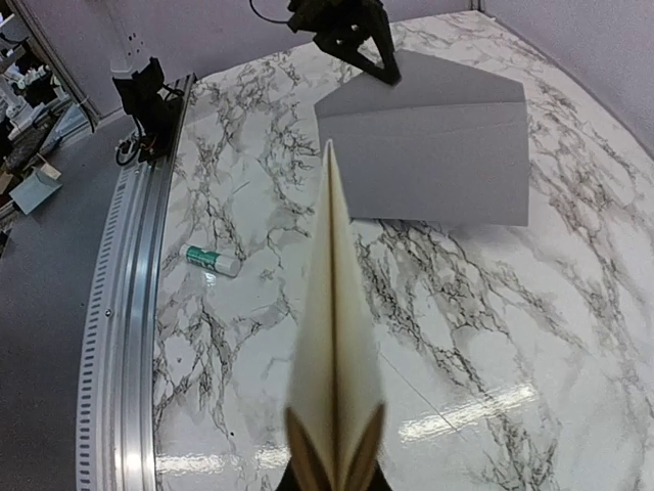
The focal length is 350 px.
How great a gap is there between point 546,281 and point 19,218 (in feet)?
3.289

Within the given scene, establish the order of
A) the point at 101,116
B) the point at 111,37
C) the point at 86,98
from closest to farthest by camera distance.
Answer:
the point at 111,37
the point at 86,98
the point at 101,116

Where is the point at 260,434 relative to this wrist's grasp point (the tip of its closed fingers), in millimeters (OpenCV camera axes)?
(-54, 120, 191)

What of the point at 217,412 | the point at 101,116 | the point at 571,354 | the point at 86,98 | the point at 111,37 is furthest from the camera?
the point at 101,116

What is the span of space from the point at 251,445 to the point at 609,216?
0.454 meters

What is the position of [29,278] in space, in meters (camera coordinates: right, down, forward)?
(-0.533, 0.064, 0.497)

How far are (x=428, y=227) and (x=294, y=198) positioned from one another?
165 millimetres

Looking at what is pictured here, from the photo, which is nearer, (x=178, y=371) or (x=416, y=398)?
(x=416, y=398)

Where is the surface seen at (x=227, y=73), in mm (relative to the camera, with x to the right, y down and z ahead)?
(-203, -380, 708)

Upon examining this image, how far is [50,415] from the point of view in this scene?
33.6cm

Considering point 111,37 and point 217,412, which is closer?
point 217,412

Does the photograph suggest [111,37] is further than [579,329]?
Yes

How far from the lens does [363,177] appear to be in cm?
36.7

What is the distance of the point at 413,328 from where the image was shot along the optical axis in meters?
0.309

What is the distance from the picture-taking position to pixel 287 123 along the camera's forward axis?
0.530 meters

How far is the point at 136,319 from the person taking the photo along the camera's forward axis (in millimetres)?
388

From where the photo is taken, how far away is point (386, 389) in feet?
0.934

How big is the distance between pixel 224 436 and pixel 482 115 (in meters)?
0.375

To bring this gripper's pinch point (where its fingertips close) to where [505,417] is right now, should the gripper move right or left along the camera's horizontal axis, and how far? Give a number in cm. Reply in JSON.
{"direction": "right", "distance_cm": 15.6}

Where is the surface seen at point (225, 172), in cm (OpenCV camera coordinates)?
(-13.6, -10.4, 49.8)

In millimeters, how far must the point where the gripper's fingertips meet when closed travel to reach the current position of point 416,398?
214

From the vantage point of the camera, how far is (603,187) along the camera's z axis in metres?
0.335

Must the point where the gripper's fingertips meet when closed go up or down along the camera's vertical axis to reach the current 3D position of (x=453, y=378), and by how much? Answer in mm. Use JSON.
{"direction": "down", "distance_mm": 65}

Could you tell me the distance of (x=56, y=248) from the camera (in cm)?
51.8

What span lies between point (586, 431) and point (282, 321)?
1.011 feet

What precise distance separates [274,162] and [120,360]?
1.088 feet

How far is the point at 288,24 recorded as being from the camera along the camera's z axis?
0.287 meters
